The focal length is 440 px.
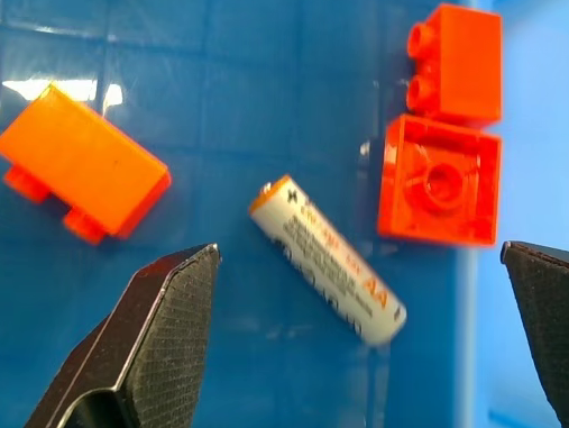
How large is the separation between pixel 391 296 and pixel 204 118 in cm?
7.3

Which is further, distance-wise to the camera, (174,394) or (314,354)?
(314,354)

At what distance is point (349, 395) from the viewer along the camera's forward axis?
0.124 metres

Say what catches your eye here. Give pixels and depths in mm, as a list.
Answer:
- small silver-grey metal cylinder [329, 258]: 116 mm

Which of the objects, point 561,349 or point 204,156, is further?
point 204,156

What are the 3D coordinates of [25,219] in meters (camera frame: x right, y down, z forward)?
(-0.067, 0.001, 0.116)

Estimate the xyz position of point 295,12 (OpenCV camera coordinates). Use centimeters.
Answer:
(0.4, -6.4, 14.2)

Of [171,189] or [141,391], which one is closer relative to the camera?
[141,391]

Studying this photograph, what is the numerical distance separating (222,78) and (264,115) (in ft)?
0.054

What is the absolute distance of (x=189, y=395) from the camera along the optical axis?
0.076 meters

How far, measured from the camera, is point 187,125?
5.08 inches

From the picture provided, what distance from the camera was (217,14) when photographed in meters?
0.137

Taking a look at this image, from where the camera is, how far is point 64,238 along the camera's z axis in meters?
0.117

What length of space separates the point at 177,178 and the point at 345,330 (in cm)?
6.5

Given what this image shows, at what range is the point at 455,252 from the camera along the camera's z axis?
0.435 feet

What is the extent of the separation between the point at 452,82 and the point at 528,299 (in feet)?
0.221

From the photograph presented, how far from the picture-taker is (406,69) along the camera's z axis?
145mm

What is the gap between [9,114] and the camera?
120 mm
